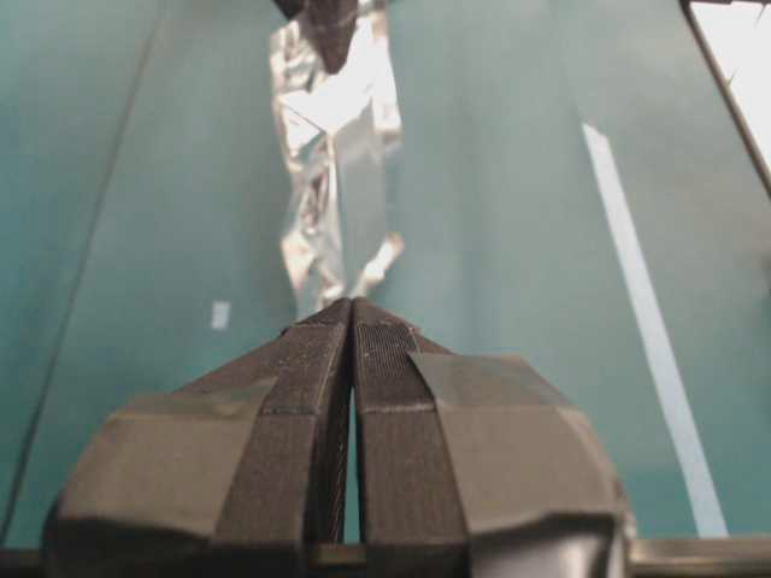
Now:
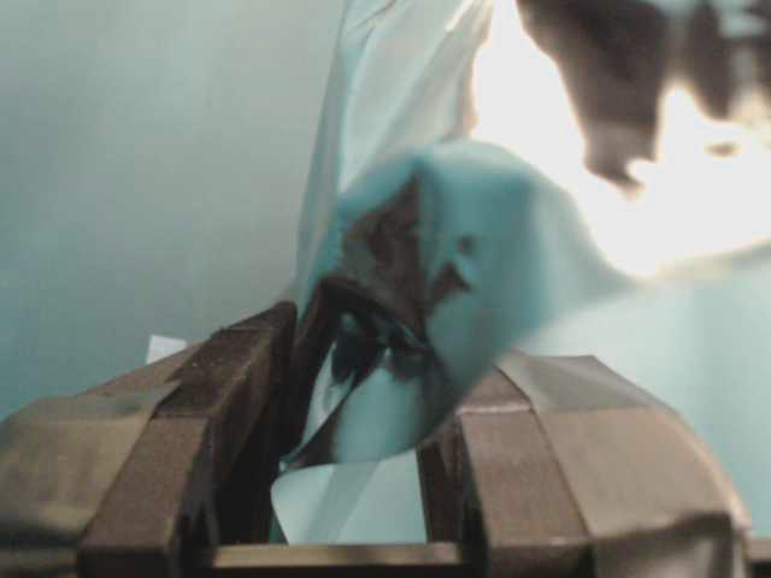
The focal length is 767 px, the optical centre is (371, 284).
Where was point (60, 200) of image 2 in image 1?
[193, 276]
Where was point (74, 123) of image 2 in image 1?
[191, 246]
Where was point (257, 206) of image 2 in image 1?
[270, 268]
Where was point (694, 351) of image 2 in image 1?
[457, 301]
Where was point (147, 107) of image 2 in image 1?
[219, 235]
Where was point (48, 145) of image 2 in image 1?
[183, 256]
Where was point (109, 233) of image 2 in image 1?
[214, 285]
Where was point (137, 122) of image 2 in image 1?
[216, 242]
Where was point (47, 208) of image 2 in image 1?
[189, 280]
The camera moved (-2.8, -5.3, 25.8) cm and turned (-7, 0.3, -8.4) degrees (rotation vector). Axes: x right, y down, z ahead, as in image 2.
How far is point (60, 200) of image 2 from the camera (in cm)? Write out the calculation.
Match in image 1: (193, 276)
Lens distortion: small
Corrected for the turn = (193, 276) rotated by (7, -0.3, 8.4) degrees = (197, 155)
Shift in x = 197 − 60 = 137 px
Pixels from centre = 197 − 371 = -174 px
Depth = (focal length × move right − pixels from centre × move ahead) / shift = (767 × (-2.8) − (-174) × 25.8) / 137 = (-2147.6 − (-4489.2)) / 137 = 2341.6 / 137 = 17.1 cm
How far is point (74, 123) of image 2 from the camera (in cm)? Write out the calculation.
Match in image 1: (191, 246)
Lens distortion: small
Corrected for the turn = (191, 246) rotated by (7, -0.3, 8.4) degrees = (198, 124)
Shift in x = 198 − 74 = 124 px
Pixels from centre = 198 − 371 = -173 px
Depth = (focal length × move right − pixels from centre × move ahead) / shift = (767 × (-2.8) − (-173) × 25.8) / 124 = (-2147.6 − (-4463.4)) / 124 = 2315.8 / 124 = 18.7 cm
